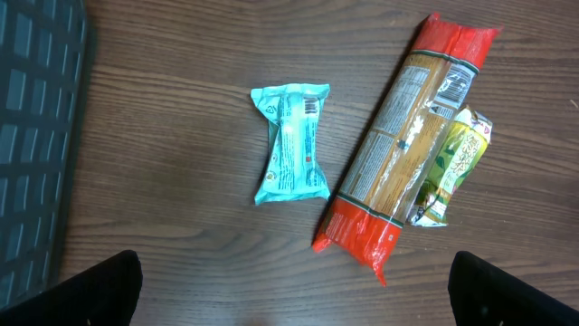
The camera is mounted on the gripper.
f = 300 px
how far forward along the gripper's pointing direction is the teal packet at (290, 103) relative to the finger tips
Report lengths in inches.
Close to 9.0 in.
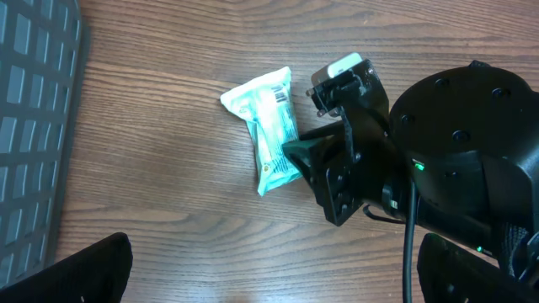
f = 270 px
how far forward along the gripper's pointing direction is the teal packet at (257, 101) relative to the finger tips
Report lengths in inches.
Close to 9.0 in.
